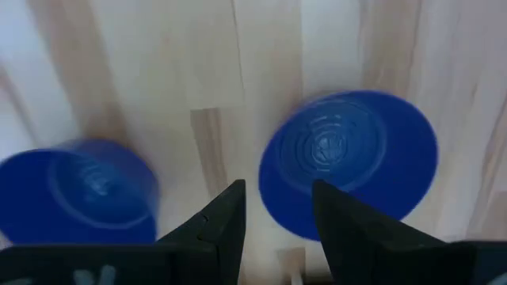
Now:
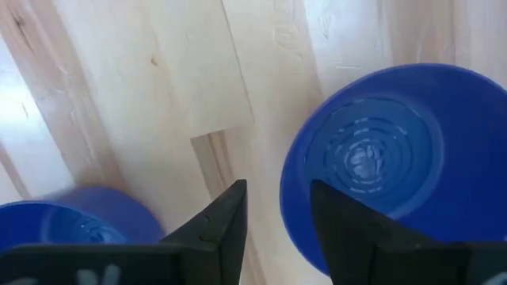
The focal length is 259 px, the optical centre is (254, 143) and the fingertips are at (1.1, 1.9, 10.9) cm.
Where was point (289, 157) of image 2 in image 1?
[270, 140]
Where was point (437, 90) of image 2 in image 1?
[389, 112]
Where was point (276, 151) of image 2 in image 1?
[261, 134]
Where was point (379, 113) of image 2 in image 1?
[344, 117]
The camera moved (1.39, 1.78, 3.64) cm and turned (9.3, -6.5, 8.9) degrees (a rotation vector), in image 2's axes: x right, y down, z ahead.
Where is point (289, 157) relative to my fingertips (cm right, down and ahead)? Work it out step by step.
Match in image 1: (270, 140)
Lens distortion: small
Corrected for the turn = (270, 140) rotated by (-9.3, 6.5, -8.9) degrees = (303, 178)
Shift in y = 178 - 157 = 21 px
Pixels from centre = 178 - 143 = 35 px
Depth = (focal length · move down - pixels from centre · move ahead) / shift = (259 · 1.78 - 35 · 3.64) / 21 = (461.02 - 127.4) / 21 = 333.62 / 21 = 15.9 cm
Right of the camera = (x - centre x) · depth / focal length = (289 - 254) · 15.9 / 259 = 2.1 cm
Down from the camera = (y - centre y) · depth / focal length = (157 - 143) · 15.9 / 259 = 0.9 cm
From the fingertips = (right, down, depth) - fingertips = (2.1, 0.9, 15.9) - (1.1, 1.9, 10.9) = (1.0, -1.0, 5.0) cm
Between the fingers? no
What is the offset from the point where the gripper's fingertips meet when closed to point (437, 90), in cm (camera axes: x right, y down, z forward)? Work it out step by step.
Match in image 1: (389, 112)
Lens distortion: small
Corrected for the turn = (389, 112) rotated by (-9.3, 6.5, -8.9) degrees = (423, 129)
Shift in y = 129 - 90 = 39 px
Pixels from centre = 129 - 143 = -14 px
Depth = (focal length · move down - pixels from centre · move ahead) / shift = (259 · 1.78 - (-14) · 3.64) / 39 = (461.02 - (-50.96)) / 39 = 511.98 / 39 = 13.1 cm
Right of the camera = (x - centre x) · depth / focal length = (437 - 254) · 13.1 / 259 = 9.3 cm
Down from the camera = (y - centre y) · depth / focal length = (90 - 143) · 13.1 / 259 = -2.7 cm
From the fingertips = (right, down, depth) - fingertips = (9.3, -2.7, 13.1) - (1.1, 1.9, 10.9) = (8.2, -4.6, 2.2) cm
Between the fingers? no
